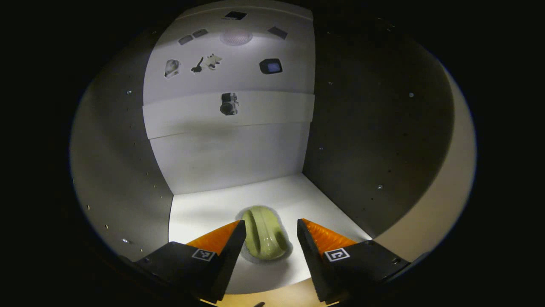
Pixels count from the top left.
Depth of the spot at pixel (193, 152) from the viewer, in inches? around 9.5 in
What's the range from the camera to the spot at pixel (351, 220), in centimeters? around 21.0 cm
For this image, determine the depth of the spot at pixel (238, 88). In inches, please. around 8.6 in
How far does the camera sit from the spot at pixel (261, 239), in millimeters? around 156 mm
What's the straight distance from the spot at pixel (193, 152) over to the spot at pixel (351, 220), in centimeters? around 35.3 cm
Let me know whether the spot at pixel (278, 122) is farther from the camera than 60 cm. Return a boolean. false
